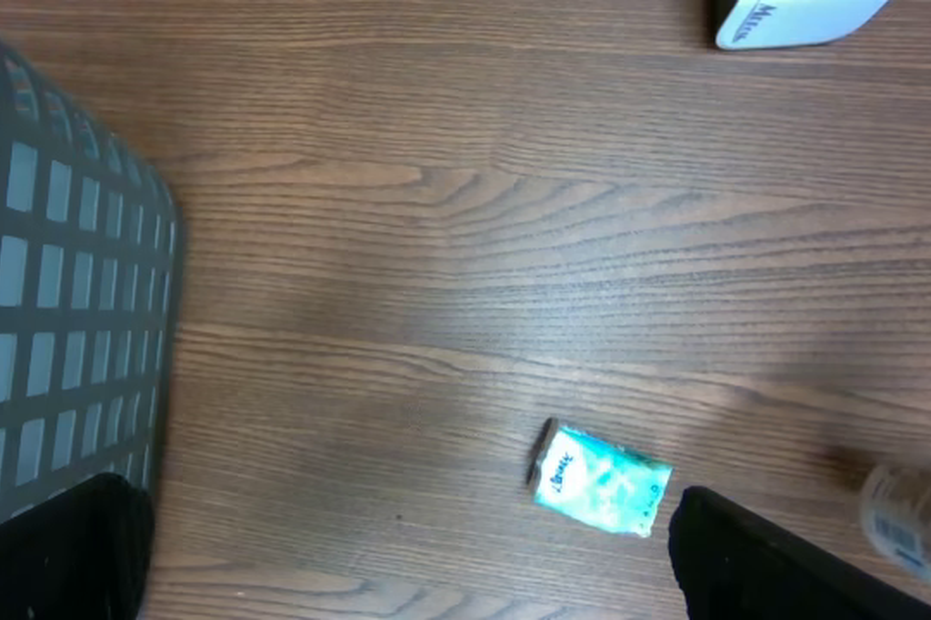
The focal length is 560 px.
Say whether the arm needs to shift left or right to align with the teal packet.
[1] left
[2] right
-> [2]
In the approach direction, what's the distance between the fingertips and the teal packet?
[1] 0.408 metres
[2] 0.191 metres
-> [2]
